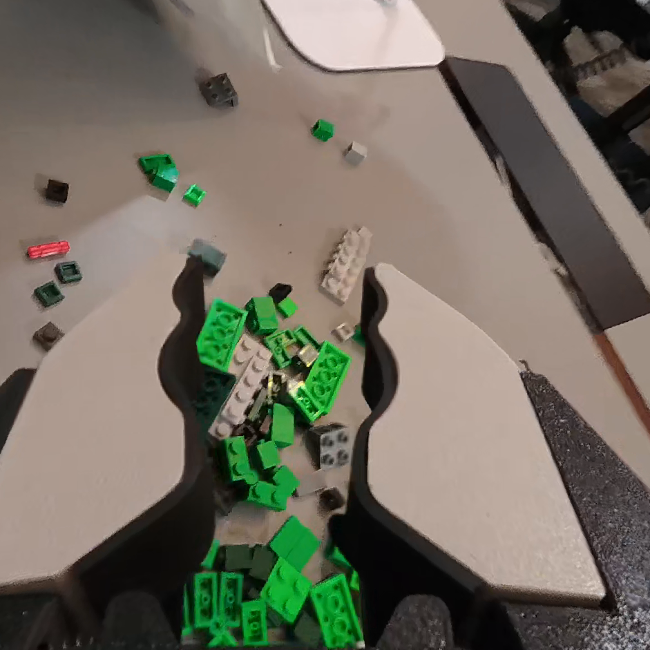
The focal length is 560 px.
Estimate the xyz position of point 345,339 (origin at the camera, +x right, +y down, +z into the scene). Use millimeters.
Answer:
(9, 7, 274)

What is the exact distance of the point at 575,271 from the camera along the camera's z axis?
426 mm

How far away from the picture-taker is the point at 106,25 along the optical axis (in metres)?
0.281

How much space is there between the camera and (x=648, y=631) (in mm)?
62

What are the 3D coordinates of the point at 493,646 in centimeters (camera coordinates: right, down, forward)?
(1.9, 3.6, 6.6)

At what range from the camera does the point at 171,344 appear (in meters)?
0.096

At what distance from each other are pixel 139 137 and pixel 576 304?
316 mm

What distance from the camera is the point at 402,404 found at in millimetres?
87

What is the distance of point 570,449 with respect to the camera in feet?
0.269

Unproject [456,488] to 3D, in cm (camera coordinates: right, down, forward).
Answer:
(1.7, 2.1, 7.5)

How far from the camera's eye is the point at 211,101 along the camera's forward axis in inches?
11.61

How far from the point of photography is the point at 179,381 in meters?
0.094

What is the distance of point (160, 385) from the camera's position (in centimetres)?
8.7
